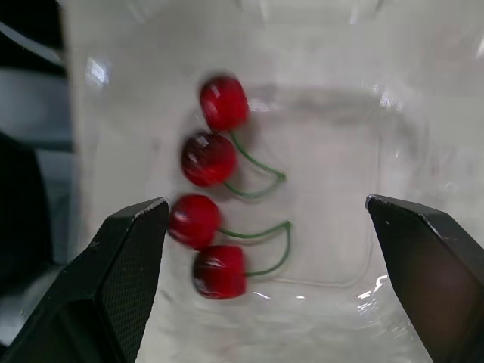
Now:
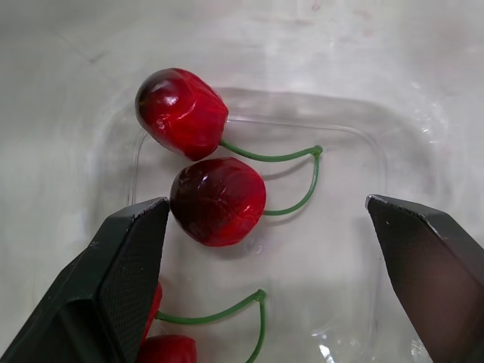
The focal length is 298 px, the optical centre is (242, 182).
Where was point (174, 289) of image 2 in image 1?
[229, 217]
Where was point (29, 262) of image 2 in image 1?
[139, 197]
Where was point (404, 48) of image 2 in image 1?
[396, 54]
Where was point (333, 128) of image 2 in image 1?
[341, 111]
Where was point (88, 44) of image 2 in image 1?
[179, 58]
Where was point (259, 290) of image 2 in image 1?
[287, 221]
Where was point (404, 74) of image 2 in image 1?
[395, 72]
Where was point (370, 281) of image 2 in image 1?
[366, 218]
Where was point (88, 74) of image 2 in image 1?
[178, 77]
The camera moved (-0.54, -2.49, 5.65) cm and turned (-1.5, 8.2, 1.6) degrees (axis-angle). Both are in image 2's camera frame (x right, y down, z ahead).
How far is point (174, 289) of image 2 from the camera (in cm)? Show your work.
Same point in image 1: (229, 217)
Lens distortion: small
With the camera's turn undone = (229, 217) rotated by (1.5, -8.2, -1.6) degrees = (187, 211)
Disparity in y = 211 - 289 = -78 px
Pixels from centre = 211 - 182 = 29 px
Depth = (focal length · move down - pixels from centre · move ahead) / disparity = (298 · (-2.49) - 29 · 5.65) / (-78) = (-742.02 - 163.85) / (-78) = -905.87 / (-78) = 11.6 cm
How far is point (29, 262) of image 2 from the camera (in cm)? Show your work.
Same point in image 1: (139, 197)
Lens distortion: small
With the camera's turn undone = (139, 197) rotated by (1.5, -8.2, -1.6) degrees = (89, 194)
Disparity in y = 194 - 262 = -68 px
Pixels from centre = 194 - 182 = 12 px
Depth = (focal length · move down - pixels from centre · move ahead) / disparity = (298 · (-2.49) - 12 · 5.65) / (-68) = (-742.02 - 67.8) / (-68) = -809.82 / (-68) = 11.9 cm
